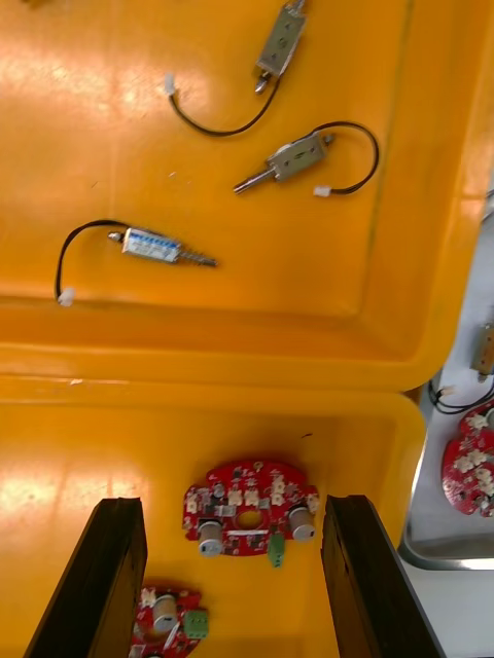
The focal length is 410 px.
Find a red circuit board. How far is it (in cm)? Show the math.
Pixel: (272, 491)
Opposite edges: (183, 507), (317, 507)
Size in the image = 317 − 183 = 134 px
True size ≈ 8.9 cm
Depth = focal length × true size / size in the image = 410 × 8.9 / 134 = 27.2 cm
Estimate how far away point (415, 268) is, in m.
0.200
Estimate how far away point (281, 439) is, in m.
0.272
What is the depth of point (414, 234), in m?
0.202
